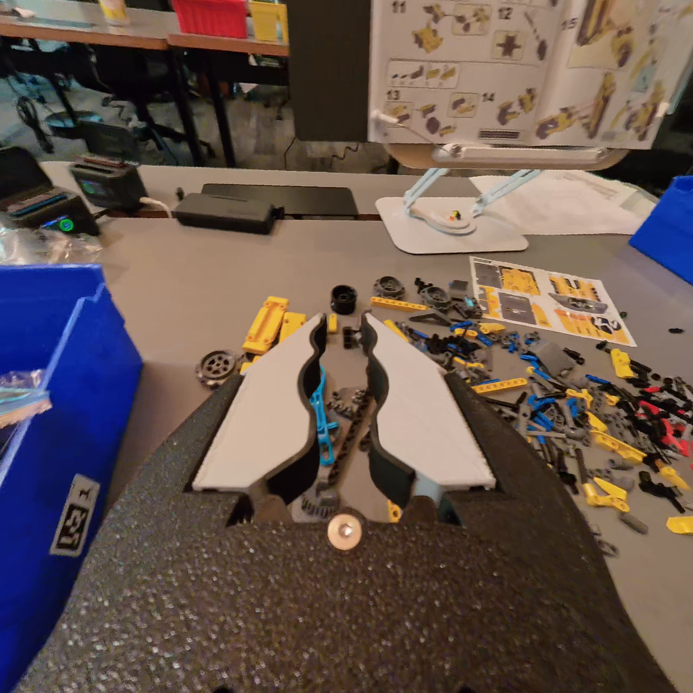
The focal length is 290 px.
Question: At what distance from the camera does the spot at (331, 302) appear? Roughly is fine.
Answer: around 34 cm

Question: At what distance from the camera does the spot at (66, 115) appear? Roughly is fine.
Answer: around 228 cm

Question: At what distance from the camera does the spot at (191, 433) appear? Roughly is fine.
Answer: around 7 cm

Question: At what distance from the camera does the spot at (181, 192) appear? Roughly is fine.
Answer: around 44 cm

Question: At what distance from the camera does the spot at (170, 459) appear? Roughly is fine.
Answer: around 7 cm

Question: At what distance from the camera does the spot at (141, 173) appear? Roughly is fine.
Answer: around 50 cm

